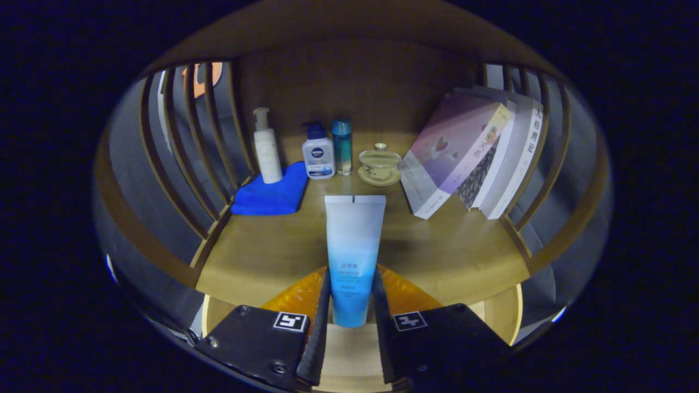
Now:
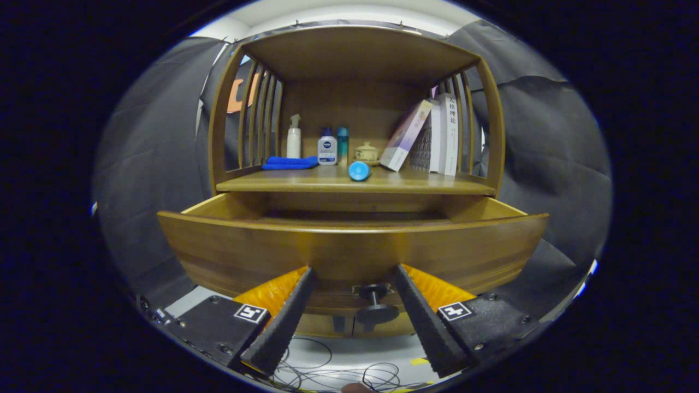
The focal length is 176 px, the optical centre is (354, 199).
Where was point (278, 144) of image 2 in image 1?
[246, 151]
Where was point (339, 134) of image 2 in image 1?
[335, 131]
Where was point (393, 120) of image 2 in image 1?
[423, 103]
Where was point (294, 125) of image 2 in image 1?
[261, 124]
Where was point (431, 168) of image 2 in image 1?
[473, 204]
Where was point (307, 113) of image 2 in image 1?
[279, 97]
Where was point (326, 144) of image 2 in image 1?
[316, 152]
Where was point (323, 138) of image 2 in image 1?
[310, 143]
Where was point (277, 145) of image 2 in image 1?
[245, 153]
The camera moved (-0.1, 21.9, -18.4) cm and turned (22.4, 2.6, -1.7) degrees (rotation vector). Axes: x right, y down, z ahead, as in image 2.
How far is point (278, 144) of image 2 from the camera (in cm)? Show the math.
Match in image 1: (246, 151)
Lens distortion: too large to triangulate
Estimated depth: about 52.8 cm
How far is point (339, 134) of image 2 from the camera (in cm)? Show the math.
Match in image 1: (335, 131)
Lens distortion: too large to triangulate
Estimated depth: about 51.7 cm
